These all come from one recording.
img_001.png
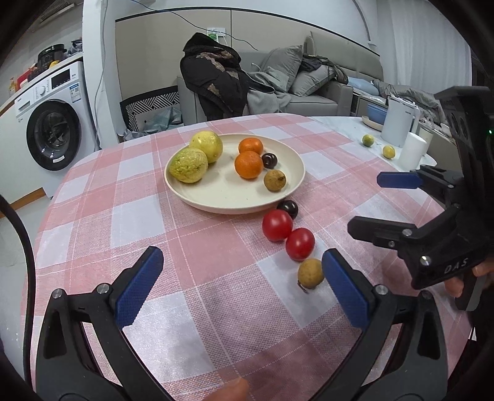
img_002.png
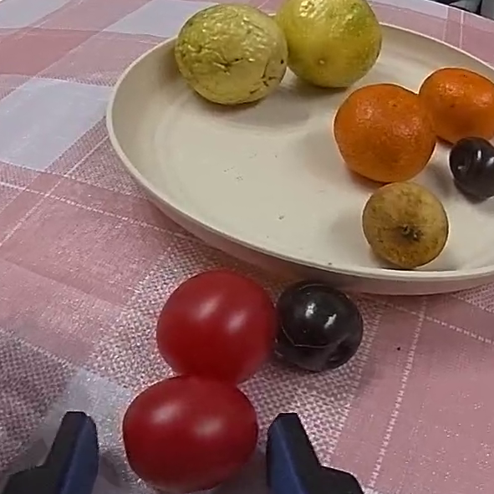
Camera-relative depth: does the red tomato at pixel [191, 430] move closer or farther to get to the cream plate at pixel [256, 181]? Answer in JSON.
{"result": "farther"}

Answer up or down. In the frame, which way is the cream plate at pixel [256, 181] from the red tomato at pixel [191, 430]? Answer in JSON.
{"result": "up"}

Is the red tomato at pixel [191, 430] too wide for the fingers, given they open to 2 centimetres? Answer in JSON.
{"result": true}

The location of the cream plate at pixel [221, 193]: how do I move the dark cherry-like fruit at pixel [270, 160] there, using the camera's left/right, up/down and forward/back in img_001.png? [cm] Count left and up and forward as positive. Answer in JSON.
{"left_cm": 6.9, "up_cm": -4.9, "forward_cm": -3.6}

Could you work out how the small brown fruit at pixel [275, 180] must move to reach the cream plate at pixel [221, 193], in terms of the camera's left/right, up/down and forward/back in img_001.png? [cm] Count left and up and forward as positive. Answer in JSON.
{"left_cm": 6.8, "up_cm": -1.6, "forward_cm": 1.3}

